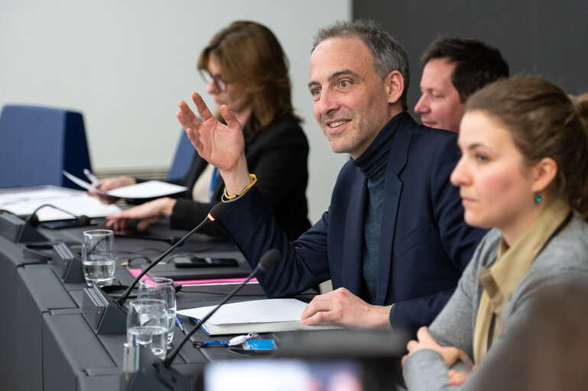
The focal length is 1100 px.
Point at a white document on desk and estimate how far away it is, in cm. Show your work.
Location: (255, 317)
Edge pixels: (177, 312), (339, 326)
Apparent size = sqrt((339 - 177)**2 + (326 - 312)**2) = 163 px
True size ~ 35.1 cm
Depth = focal length * true size / apparent size = 1100 * 35.1 / 163 = 236.9 cm
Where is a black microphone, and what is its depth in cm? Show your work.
Location: (114, 309)
Edge pixels: (89, 323), (224, 204)
Apparent size = sqrt((224 - 89)**2 + (323 - 204)**2) = 180 px
True size ~ 38.4 cm
Depth = focal length * true size / apparent size = 1100 * 38.4 / 180 = 234.7 cm
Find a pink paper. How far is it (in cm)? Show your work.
Location: (196, 281)
Edge pixels: (128, 272), (257, 281)
Apparent size = sqrt((257 - 128)**2 + (281 - 272)**2) = 129 px
True size ~ 33.7 cm
Depth = focal length * true size / apparent size = 1100 * 33.7 / 129 = 287.4 cm
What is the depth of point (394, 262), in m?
2.468
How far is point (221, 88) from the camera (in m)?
3.615
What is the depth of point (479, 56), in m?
3.518
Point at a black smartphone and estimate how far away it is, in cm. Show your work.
Location: (204, 262)
Edge pixels: (173, 261), (238, 263)
Apparent size = sqrt((238 - 173)**2 + (263 - 261)**2) = 65 px
True size ~ 17.2 cm
Depth = focal length * true size / apparent size = 1100 * 17.2 / 65 = 291.1 cm
